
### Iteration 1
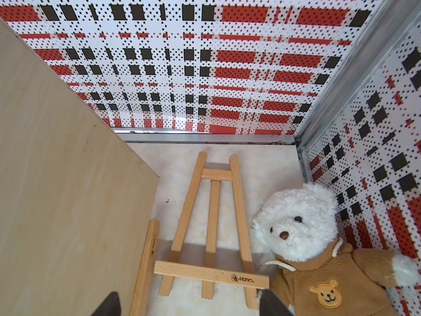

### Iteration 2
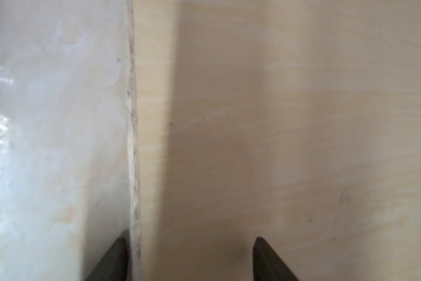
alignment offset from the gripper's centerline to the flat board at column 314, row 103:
0.074 m to the right, 0.040 m up.
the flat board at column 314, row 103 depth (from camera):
0.132 m.
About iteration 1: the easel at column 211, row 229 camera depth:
0.418 m.
